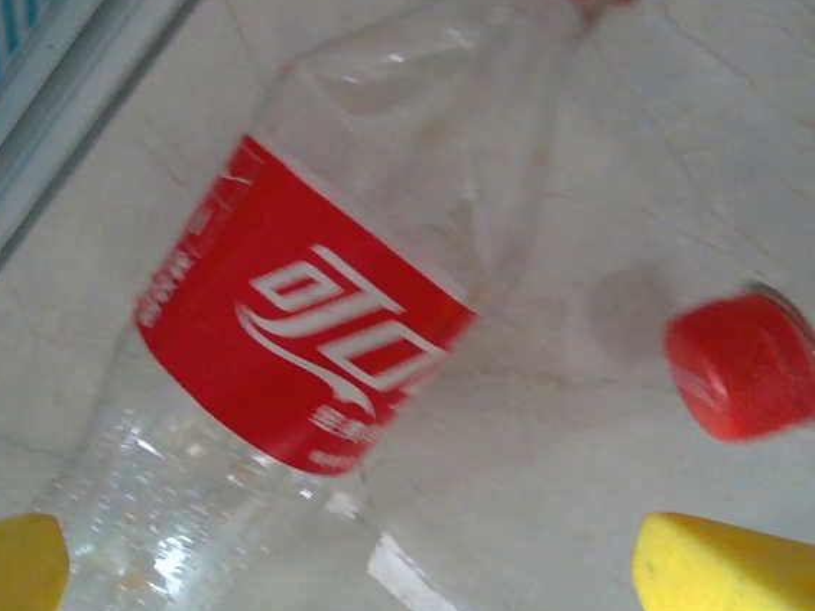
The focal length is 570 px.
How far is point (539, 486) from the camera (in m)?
0.164
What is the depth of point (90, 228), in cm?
16.6
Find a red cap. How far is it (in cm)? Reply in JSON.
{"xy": [743, 366], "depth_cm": 11.0}
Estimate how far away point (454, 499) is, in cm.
16.8
